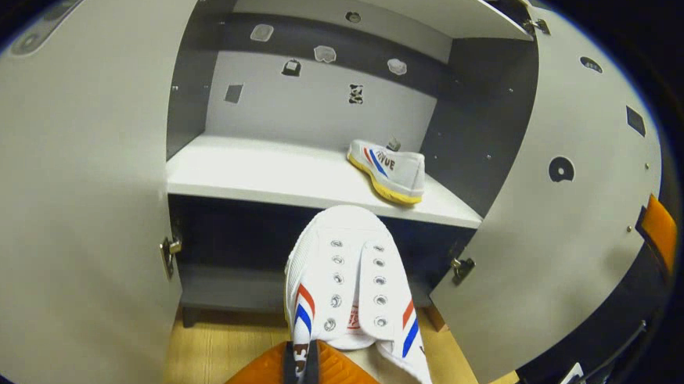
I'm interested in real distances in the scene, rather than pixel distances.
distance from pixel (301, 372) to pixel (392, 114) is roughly 589 millimeters
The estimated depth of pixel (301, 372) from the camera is 87 millimeters.
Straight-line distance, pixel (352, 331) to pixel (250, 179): 250 millimeters.
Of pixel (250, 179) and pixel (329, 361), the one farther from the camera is pixel (250, 179).
